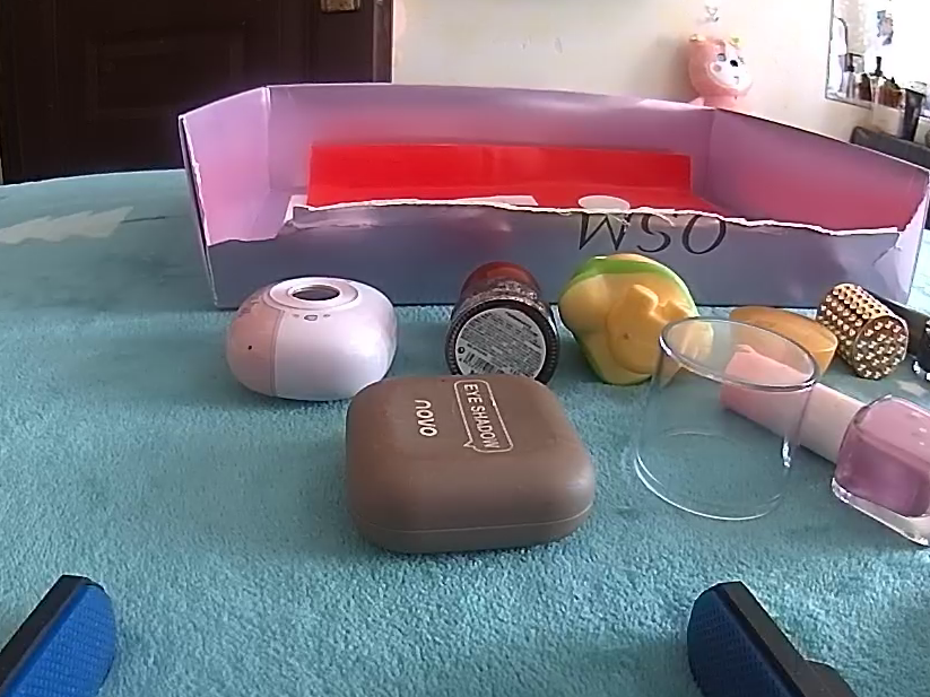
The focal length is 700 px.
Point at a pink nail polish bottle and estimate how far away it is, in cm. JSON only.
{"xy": [907, 468], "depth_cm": 12.4}
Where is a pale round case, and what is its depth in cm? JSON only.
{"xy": [311, 338], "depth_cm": 17.1}
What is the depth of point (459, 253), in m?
0.224
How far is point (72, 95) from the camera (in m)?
1.098
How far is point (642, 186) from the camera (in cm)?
42.2
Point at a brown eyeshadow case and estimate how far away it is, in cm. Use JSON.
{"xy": [469, 468], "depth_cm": 12.4}
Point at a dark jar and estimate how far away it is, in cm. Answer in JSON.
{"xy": [503, 327], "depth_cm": 17.7}
